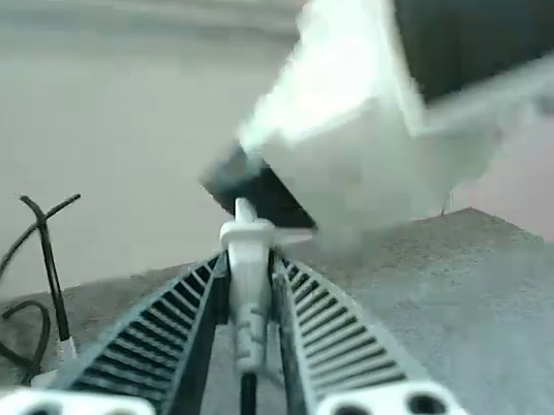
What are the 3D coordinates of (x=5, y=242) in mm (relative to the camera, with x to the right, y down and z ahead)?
(-229, 29, 390)

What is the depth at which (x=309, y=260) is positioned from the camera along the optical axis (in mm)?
552

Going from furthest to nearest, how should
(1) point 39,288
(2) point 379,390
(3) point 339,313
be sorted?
(1) point 39,288 > (3) point 339,313 > (2) point 379,390

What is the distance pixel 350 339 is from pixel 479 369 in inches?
13.51

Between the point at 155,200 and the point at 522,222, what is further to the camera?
the point at 522,222

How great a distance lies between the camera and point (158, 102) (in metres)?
0.42

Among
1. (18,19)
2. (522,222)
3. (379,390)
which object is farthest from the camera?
(522,222)

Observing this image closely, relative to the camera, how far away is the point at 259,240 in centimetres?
12.9

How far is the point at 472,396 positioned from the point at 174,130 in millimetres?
331

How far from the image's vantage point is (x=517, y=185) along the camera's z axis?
28.65 inches

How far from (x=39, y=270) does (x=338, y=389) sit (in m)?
0.40

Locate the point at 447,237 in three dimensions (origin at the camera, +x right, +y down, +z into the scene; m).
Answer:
(0.232, 0.041, 0.648)

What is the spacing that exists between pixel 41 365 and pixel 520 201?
68.9 centimetres

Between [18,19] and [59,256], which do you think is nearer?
[18,19]

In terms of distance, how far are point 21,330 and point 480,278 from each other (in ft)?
1.54

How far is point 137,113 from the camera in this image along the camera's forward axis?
1.359 ft

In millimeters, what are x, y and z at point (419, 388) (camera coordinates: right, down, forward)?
(23, 29, 77)

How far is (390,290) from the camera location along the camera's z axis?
496mm

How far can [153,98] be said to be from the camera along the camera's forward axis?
1.368ft

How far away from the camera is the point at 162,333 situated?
0.09 m

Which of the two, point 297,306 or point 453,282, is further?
point 453,282

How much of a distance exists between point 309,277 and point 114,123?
1.126 feet

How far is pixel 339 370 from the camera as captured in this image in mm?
85
